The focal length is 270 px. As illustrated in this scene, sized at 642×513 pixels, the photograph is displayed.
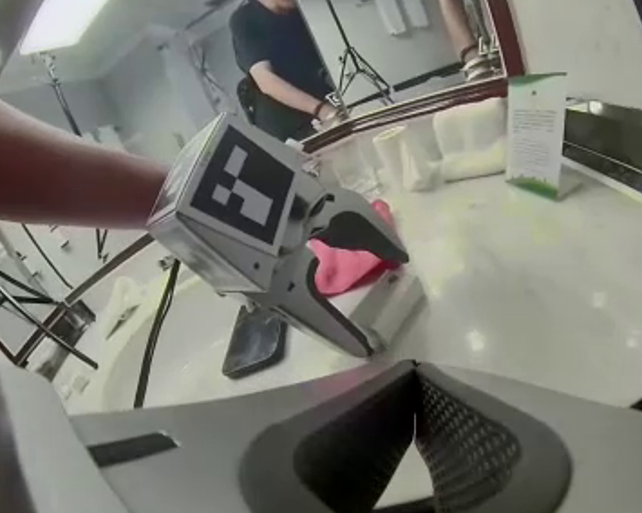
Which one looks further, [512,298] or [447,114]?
[447,114]

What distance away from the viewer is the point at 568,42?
0.157 metres

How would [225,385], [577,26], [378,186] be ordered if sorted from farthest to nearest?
[378,186]
[225,385]
[577,26]

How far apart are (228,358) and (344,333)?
18.4 cm

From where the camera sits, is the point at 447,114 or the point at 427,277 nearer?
the point at 427,277

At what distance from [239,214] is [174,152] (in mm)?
2375

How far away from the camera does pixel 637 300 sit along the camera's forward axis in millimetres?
110

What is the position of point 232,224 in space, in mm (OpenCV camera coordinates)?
(-47, -16, 151)

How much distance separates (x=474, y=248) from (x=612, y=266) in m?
0.140

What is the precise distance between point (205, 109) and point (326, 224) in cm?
247.7

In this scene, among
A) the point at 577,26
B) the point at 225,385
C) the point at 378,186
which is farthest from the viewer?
the point at 378,186

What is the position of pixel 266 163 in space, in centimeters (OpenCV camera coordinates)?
(-3.4, -5.5, 16.5)

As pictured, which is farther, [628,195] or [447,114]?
[447,114]

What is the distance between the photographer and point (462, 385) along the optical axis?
8.4 centimetres

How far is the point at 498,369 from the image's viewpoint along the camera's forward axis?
15.8 centimetres

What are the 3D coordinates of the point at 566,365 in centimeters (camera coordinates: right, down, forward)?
(15.2, 8.0, 12.6)

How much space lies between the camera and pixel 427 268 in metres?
0.278

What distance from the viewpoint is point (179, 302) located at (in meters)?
0.660

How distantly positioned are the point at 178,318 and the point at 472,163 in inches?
27.48

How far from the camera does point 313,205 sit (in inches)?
7.86

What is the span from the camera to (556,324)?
0.487ft

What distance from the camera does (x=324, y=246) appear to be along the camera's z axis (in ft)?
1.301

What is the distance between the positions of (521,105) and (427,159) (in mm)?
183
